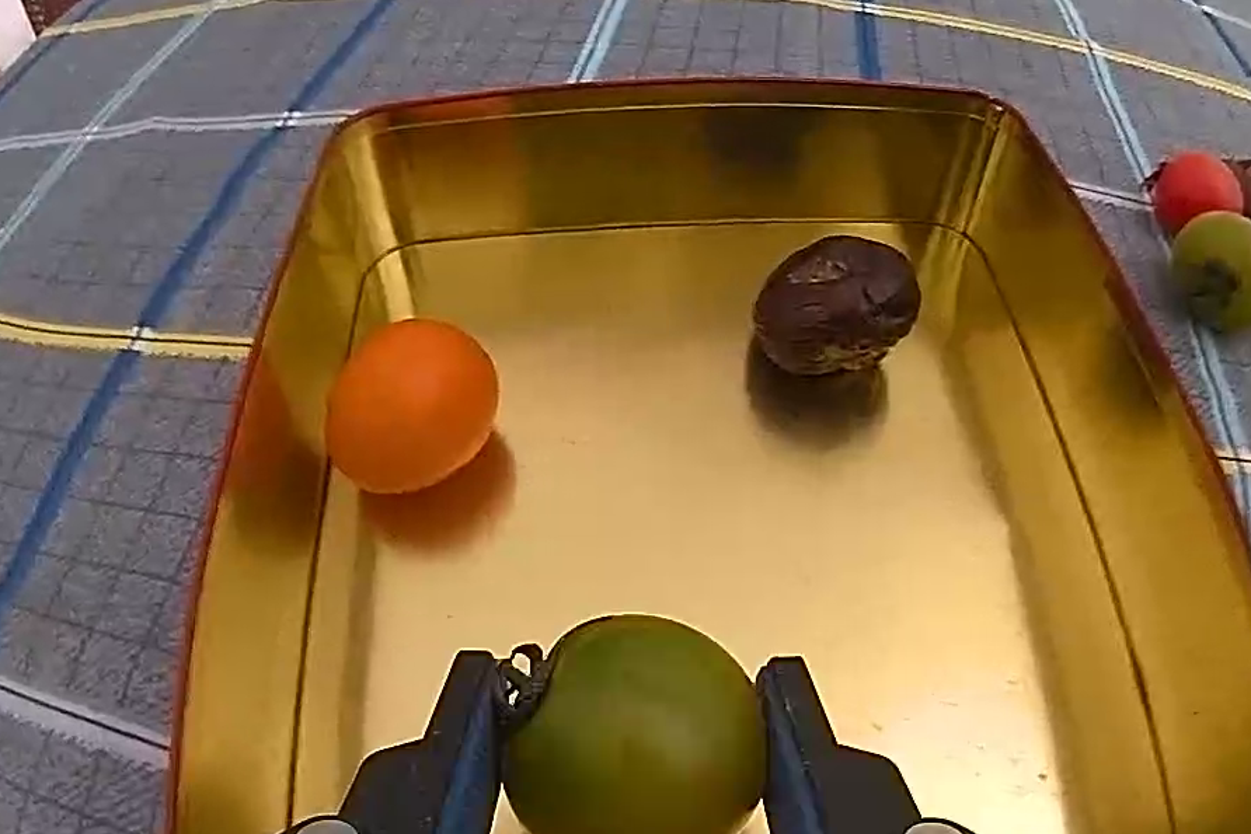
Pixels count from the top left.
What's the camera's distance to the dark wrinkly fruit located at [836, 307]? In mm, please. Tell me briefly.

Maybe 184 millimetres.

Ignore everything else; how wide is the dark wrinkly fruit located at [836, 307]? In mm, please. Tell me briefly.

Just about 39 millimetres.

I need the actual distance from the dark wrinkly fruit located at [836, 307] to the gold tin located at [1153, 400], not the on-screen one. In mm, please. Tell me briefly.

Roughly 72 millimetres in a straight line.

Which is further off, the green fruit located at [634, 739] or the gold tin? Answer in a sentence.

My answer is the gold tin.

